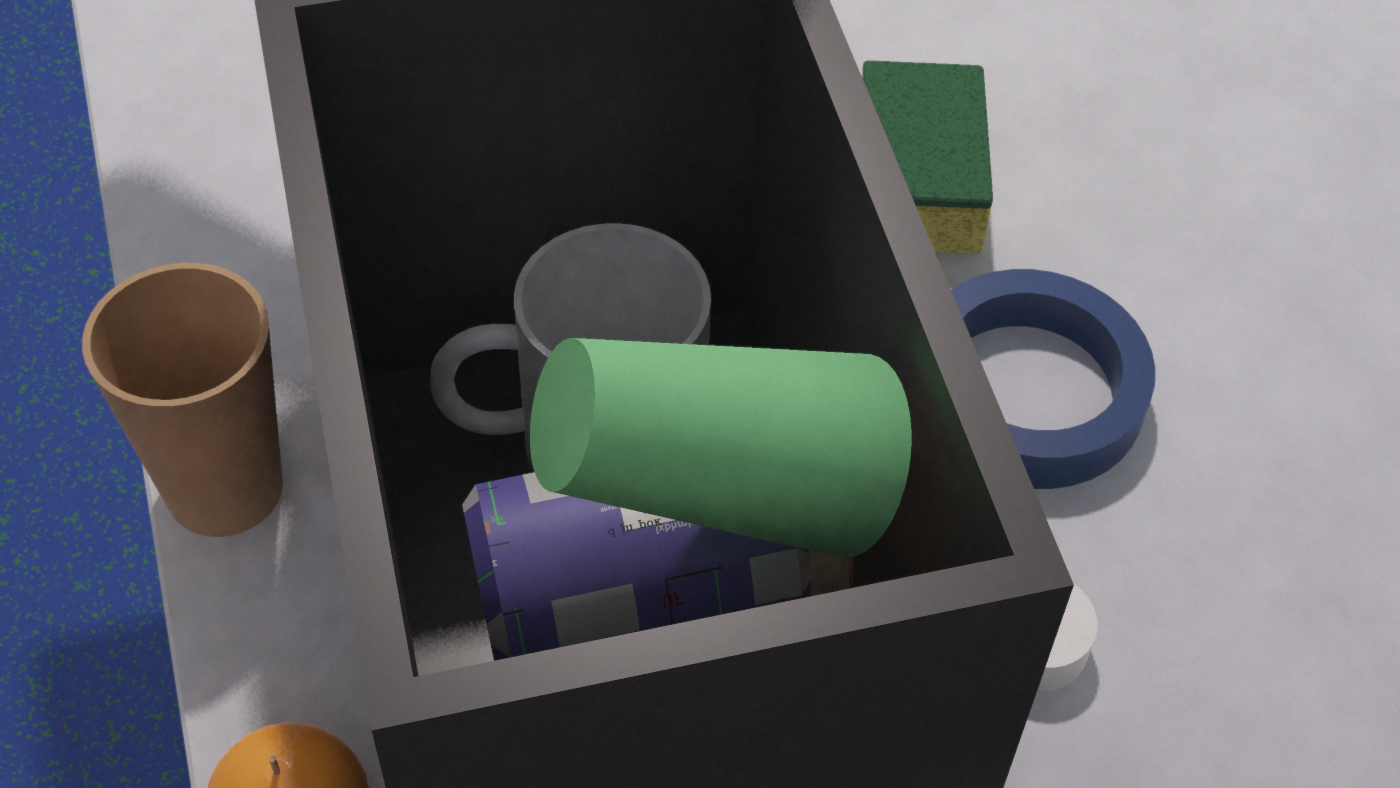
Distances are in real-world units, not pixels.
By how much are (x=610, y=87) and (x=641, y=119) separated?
0.078 ft

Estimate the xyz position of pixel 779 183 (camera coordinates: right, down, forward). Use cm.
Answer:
(3.1, -8.3, 76.4)

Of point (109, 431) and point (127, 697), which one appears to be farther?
point (109, 431)

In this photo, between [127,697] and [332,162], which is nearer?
[332,162]

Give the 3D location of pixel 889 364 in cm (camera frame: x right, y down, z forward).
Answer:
(6.4, -1.0, 65.0)

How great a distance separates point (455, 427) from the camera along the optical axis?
842 millimetres

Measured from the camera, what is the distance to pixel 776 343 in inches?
32.47

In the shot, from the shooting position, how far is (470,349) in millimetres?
765

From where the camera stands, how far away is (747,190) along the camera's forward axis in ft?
2.69

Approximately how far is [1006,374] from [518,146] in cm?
25.1

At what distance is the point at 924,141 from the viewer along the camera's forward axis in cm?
90.2

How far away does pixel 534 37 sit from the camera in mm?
722

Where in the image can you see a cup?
(727, 438)

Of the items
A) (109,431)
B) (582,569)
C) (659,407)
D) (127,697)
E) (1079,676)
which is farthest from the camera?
(109,431)

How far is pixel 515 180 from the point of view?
781mm

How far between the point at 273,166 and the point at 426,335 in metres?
0.15

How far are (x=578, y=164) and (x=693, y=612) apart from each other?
0.691ft

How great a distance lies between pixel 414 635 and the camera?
780mm
